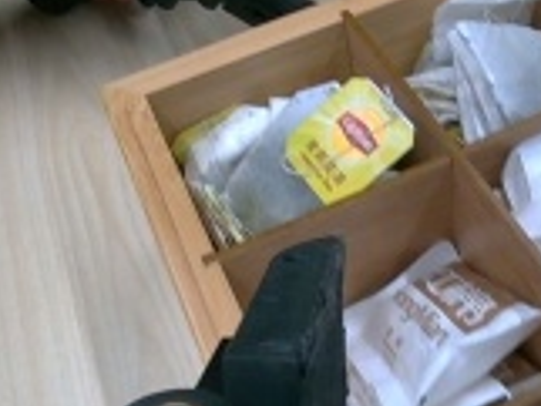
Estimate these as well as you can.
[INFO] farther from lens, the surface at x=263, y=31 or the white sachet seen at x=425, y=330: the surface at x=263, y=31
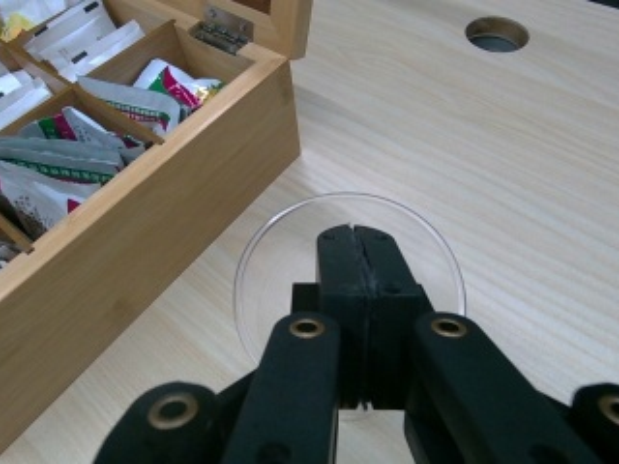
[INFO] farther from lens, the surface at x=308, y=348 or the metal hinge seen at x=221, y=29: the metal hinge seen at x=221, y=29
